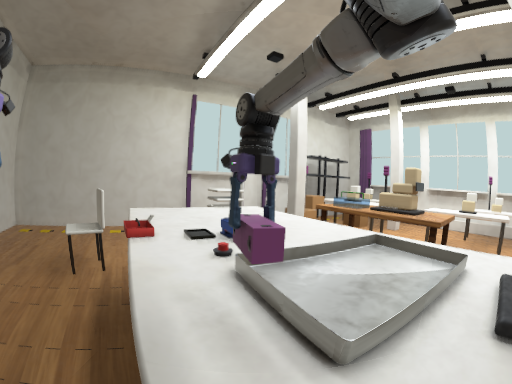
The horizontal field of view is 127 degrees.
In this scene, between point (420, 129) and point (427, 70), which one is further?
point (420, 129)

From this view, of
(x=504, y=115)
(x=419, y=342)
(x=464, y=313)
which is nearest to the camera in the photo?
(x=419, y=342)

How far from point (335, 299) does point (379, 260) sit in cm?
38.3

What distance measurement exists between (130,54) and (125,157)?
2151mm

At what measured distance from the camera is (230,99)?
541.4 centimetres

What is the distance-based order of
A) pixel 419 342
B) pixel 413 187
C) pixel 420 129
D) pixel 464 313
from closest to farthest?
pixel 419 342 → pixel 464 313 → pixel 413 187 → pixel 420 129

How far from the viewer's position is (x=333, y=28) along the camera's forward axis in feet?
0.661

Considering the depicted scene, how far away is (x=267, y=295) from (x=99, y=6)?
12.981 feet

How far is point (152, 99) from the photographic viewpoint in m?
4.452

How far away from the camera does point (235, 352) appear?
317 millimetres

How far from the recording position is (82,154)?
12.374ft

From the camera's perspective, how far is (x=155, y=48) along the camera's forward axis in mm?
3483

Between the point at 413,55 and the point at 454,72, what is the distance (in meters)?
0.835

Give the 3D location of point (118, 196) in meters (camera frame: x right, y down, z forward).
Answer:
(-2.879, 0.094, 4.246)

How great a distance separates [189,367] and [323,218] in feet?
9.593

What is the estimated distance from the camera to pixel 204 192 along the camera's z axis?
17.219 feet

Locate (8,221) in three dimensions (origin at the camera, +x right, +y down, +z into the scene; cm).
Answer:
(-490.9, 58.5, 264.3)

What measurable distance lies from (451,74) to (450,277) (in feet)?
14.151

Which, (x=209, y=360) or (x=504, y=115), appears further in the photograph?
(x=504, y=115)

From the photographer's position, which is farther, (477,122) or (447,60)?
(477,122)

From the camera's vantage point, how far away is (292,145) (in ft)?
14.741

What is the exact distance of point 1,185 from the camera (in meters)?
2.404

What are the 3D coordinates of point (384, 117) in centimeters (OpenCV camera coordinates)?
(423.0, -245.2, 651.8)
